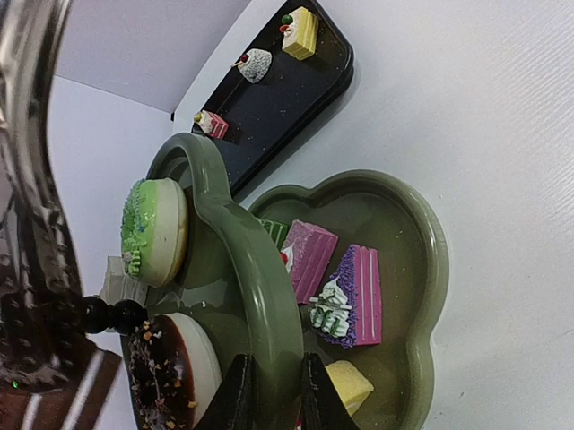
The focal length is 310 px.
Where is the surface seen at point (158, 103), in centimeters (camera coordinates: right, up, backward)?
(-35.1, 30.8, -81.1)

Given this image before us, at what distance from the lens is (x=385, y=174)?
0.738 feet

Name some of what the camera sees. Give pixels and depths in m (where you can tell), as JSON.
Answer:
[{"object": "bottom tier", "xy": [421, 269], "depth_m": 0.190}, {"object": "chocolate-topped cake", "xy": [170, 372], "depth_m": 0.117}, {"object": "green iced ring cake", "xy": [154, 231]}]

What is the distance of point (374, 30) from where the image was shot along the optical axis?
0.275 m

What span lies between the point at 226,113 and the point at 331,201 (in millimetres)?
322

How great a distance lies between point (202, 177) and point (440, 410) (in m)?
0.206

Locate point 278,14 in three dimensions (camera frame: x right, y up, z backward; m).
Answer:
(-0.001, 0.300, -0.408)

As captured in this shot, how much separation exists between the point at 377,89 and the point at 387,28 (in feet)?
0.247

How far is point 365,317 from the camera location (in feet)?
0.638

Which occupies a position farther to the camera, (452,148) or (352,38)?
(352,38)

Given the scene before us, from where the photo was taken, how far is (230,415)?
60 millimetres

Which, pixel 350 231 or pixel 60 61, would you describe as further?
pixel 60 61

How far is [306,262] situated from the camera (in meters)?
0.238

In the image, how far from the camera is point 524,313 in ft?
0.432

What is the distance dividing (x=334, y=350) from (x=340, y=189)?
0.444ft

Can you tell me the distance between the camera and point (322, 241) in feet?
0.788

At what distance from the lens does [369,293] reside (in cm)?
19.8
